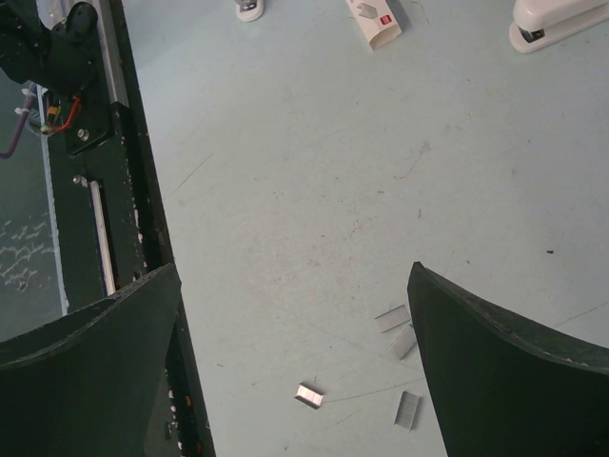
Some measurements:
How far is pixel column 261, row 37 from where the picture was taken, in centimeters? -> 42.5cm.
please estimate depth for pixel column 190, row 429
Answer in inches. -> 15.4in.
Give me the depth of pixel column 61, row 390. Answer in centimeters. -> 7.4cm.
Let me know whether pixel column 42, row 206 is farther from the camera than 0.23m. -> Yep.
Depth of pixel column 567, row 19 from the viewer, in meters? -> 0.311m.
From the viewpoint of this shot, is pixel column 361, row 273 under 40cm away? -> Yep.
